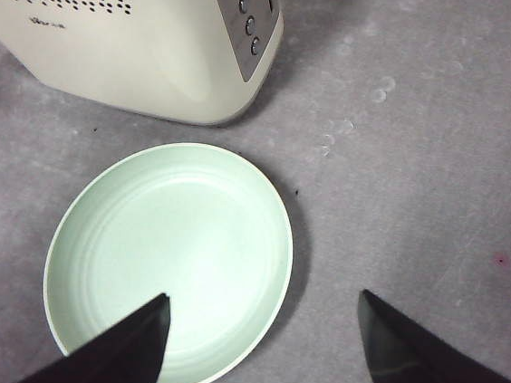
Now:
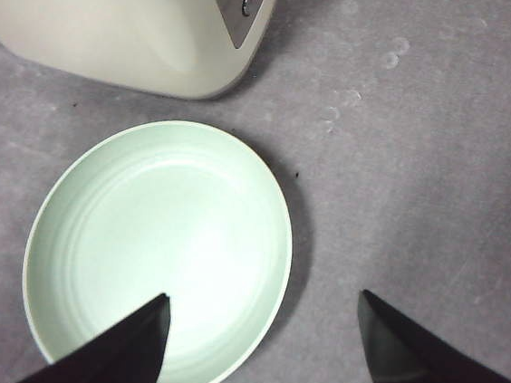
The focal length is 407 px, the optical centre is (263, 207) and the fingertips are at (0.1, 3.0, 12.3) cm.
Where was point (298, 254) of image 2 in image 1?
[298, 262]
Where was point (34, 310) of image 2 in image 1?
[53, 312]
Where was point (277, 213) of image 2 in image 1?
[279, 224]
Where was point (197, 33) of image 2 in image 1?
[214, 67]
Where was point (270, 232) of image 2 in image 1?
[272, 241]
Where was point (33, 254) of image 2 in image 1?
[53, 262]
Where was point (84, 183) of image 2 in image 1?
[103, 197]
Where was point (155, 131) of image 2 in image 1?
[169, 152]
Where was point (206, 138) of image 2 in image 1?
[215, 159]
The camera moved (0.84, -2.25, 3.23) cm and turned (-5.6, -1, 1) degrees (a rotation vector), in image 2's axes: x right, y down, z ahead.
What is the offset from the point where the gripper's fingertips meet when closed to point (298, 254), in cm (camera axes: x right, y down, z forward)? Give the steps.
Same point in image 1: (298, 262)
Lens distortion: small
With the camera's turn undone = (298, 262) rotated by (5.6, 1, -1) degrees = (305, 221)
Shift in y = 221 - 254 = -33 px
Pixels from centre = 221 - 207 = 14 px
Depth = (focal length * move down - pixels from centre * move ahead) / shift = (407 * (-2.25) - 14 * 3.23) / (-33) = (-915.75 - 45.22) / (-33) = -960.97 / (-33) = 29.1 cm
Right of the camera = (x - centre x) * depth / focal length = (298 - 263) * 29.1 / 407 = 2.5 cm
Down from the camera = (y - centre y) * depth / focal length = (254 - 207) * 29.1 / 407 = 3.4 cm
Offset = (right, down, depth) - fingertips = (2.5, 3.4, 29.1) - (0.1, 3.0, 12.3) = (2.4, 0.4, 16.8) cm
Between the fingers? no
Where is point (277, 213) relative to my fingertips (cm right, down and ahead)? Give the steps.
Same point in image 1: (279, 224)
Lens distortion: small
With the camera's turn undone = (279, 224) rotated by (5.6, 1, -1) degrees = (286, 184)
Shift in y = 184 - 213 = -29 px
Pixels from centre = 184 - 207 = -23 px
Depth = (focal length * move down - pixels from centre * move ahead) / shift = (407 * (-2.25) - (-23) * 3.23) / (-29) = (-915.75 - (-74.29)) / (-29) = -841.46 / (-29) = 29.0 cm
Right of the camera = (x - centre x) * depth / focal length = (277 - 263) * 29.0 / 407 = 1.0 cm
Down from the camera = (y - centre y) * depth / focal length = (213 - 207) * 29.0 / 407 = 0.4 cm
Offset = (right, down, depth) - fingertips = (1.0, 0.4, 29.0) - (0.1, 3.0, 12.3) = (0.9, -2.6, 16.7) cm
Between the fingers? no
